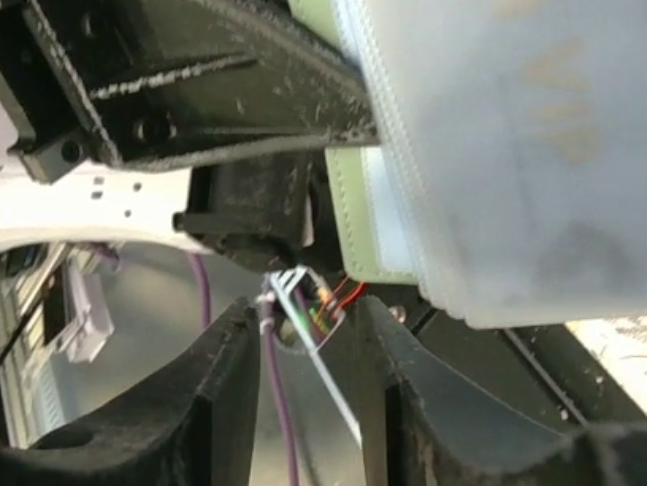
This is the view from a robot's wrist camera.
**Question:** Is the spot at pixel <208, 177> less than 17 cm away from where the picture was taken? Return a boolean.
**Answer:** false

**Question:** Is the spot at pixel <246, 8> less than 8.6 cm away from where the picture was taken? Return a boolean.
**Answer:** false

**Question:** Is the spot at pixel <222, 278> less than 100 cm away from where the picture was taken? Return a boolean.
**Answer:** true

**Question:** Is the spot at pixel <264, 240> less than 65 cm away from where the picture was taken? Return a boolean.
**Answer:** true

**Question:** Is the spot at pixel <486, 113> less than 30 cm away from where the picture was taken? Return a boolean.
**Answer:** true

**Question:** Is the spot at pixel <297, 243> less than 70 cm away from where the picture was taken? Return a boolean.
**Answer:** true

